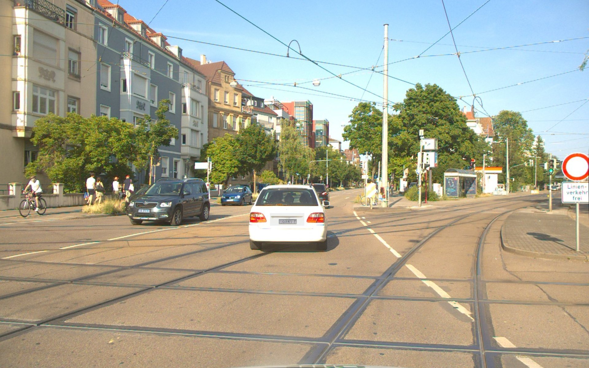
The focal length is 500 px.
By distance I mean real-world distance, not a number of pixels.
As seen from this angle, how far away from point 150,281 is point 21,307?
2011 millimetres

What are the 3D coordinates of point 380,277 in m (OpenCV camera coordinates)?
(1.38, 1.56, 8.39)

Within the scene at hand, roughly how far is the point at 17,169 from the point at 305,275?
1135 inches

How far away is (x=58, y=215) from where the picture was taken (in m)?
22.7

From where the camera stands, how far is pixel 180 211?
58.8ft

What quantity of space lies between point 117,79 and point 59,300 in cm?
3931

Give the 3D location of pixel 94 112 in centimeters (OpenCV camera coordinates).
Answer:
(-1619, -518, 3910)

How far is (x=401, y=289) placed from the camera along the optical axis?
7.43 meters

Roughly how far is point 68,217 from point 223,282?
16538 millimetres

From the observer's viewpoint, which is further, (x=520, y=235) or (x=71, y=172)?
(x=71, y=172)

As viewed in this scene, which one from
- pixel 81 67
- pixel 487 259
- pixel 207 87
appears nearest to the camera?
pixel 487 259

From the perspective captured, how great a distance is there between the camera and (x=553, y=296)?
7028mm

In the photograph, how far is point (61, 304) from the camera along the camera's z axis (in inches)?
243

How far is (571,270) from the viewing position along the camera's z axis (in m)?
9.17

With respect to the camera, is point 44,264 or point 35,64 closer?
point 44,264

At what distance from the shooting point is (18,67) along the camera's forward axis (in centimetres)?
3058

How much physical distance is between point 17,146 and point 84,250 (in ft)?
76.9

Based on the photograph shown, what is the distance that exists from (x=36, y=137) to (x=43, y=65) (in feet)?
18.2

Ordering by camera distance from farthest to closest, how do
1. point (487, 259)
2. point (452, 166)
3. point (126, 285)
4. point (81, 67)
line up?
point (452, 166) → point (81, 67) → point (487, 259) → point (126, 285)

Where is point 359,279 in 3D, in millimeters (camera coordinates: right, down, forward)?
(1010, 1572, 8308)

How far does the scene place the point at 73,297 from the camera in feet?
21.6

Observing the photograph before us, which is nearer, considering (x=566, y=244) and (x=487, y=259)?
(x=487, y=259)

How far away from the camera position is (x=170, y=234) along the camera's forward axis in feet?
49.4
